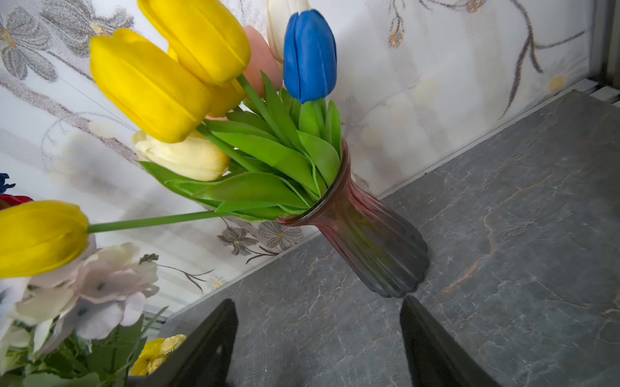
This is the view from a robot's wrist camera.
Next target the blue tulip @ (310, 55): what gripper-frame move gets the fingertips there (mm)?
3 millimetres to the left; 95 millimetres up; 76 millimetres forward

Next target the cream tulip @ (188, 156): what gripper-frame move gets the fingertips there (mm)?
74 millimetres to the left; 47 millimetres up; 57 millimetres forward

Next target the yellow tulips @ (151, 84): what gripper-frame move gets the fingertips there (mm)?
71 millimetres to the left; 83 millimetres up; 38 millimetres forward

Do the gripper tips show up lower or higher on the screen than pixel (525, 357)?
higher

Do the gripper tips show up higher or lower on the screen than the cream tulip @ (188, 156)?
lower

